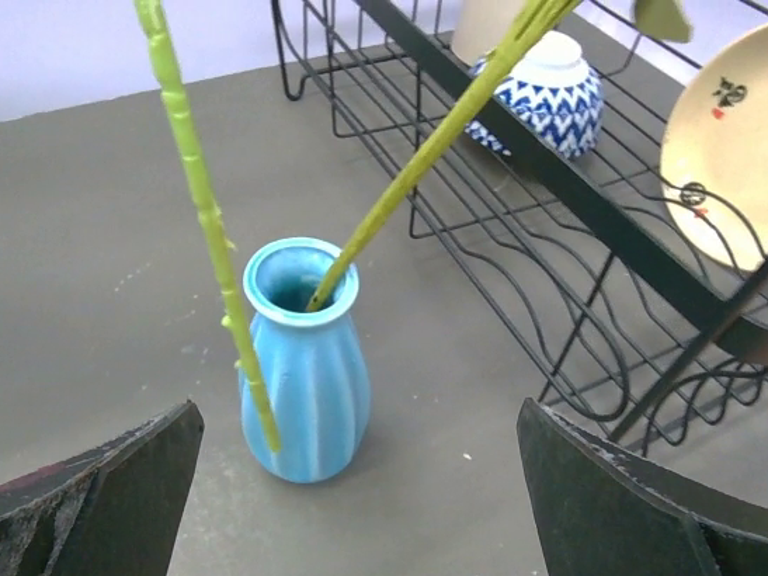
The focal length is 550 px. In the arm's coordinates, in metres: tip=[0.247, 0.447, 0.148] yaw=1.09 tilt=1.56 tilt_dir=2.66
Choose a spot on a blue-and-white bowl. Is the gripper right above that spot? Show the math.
Blue-and-white bowl: pixel (544, 82)
Where the gripper would land: (341, 567)
Error right in the picture ≈ 0.129 m
Error up in the picture ≈ 0.303 m
Picture right, in the arm's axes = (cos(yaw), sin(yaw)) = (cos(1.09), sin(1.09)) = (0.462, 0.887)
Picture up, in the arm's axes = (-sin(yaw), cos(yaw)) = (-0.887, 0.462)
Move = error right × picture right + error up × picture up = 0.129 × (0.462, 0.887) + 0.303 × (-0.887, 0.462) = (-0.209, 0.254) m
Goal = tip + move = (0.247, 0.447) + (-0.209, 0.254) = (0.038, 0.701) m
Distance to move = √((-0.209)² + 0.254²) = 0.329 m
Lined up (within 0.02 m)? 0.329 ≥ 0.02, so no
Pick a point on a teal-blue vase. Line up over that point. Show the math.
Teal-blue vase: pixel (301, 367)
Where the gripper would land: (341, 567)
Error right in the picture ≈ -0.019 m
Error up in the picture ≈ 0.039 m
Picture right, in the arm's axes = (cos(yaw), sin(yaw)) = (cos(1.09), sin(1.09)) = (0.462, 0.887)
Picture up, in the arm's axes = (-sin(yaw), cos(yaw)) = (-0.887, 0.462)
Move = error right × picture right + error up × picture up = -0.019 × (0.462, 0.887) + 0.039 × (-0.887, 0.462) = (-0.043, 0.001) m
Goal = tip + move = (0.247, 0.447) + (-0.043, 0.001) = (0.204, 0.448) m
Distance to move = √((-0.043)² + 0.001²) = 0.043 m
Already lined up (within 0.02 m)? 0.043 ≥ 0.02, so no
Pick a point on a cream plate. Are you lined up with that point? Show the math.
Cream plate: pixel (753, 142)
Where the gripper would land: (341, 567)
Error right in the picture ≈ 0.264 m
Error up in the picture ≈ 0.251 m
Picture right, in the arm's axes = (cos(yaw), sin(yaw)) = (cos(1.09), sin(1.09)) = (0.462, 0.887)
Picture up, in the arm's axes = (-sin(yaw), cos(yaw)) = (-0.887, 0.462)
Move = error right × picture right + error up × picture up = 0.264 × (0.462, 0.887) + 0.251 × (-0.887, 0.462) = (-0.101, 0.350) m
Goal = tip + move = (0.247, 0.447) + (-0.101, 0.350) = (0.146, 0.797) m
Distance to move = √((-0.101)² + 0.350²) = 0.364 m
Lined up (within 0.02 m)? 0.364 ≥ 0.02, so no
